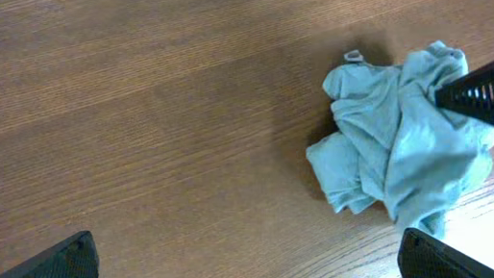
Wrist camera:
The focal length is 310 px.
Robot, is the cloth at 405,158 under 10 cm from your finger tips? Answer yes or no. No.
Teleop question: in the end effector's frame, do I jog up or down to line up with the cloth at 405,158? Down.
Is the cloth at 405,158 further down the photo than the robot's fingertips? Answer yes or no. No.
